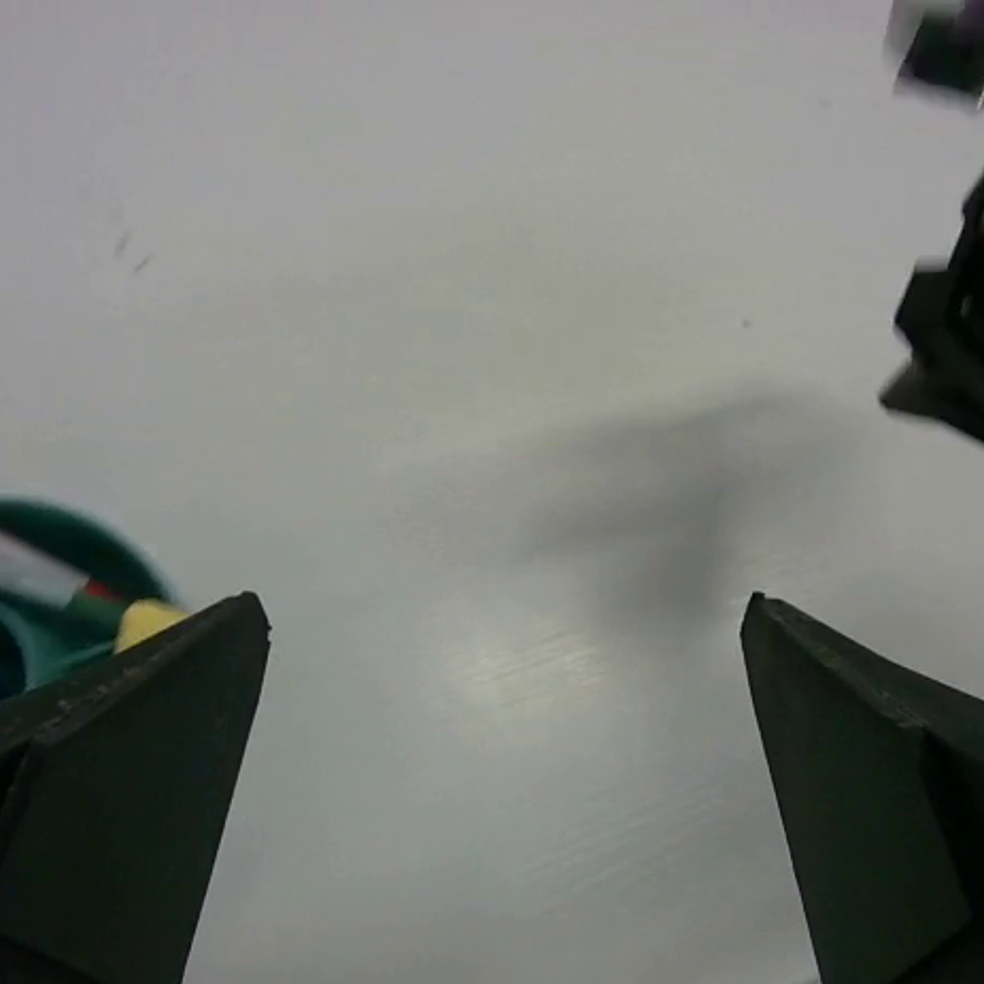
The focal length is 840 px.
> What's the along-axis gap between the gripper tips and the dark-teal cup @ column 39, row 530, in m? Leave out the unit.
0.117
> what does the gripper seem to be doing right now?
its jaws are open over a mostly bare surface, but the exact task isn't clear.
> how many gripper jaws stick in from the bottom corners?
there are two gripper jaws.
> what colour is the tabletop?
white or light grey
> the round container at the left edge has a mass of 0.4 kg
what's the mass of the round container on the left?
0.4 kg
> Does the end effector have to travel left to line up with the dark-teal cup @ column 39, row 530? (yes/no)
yes
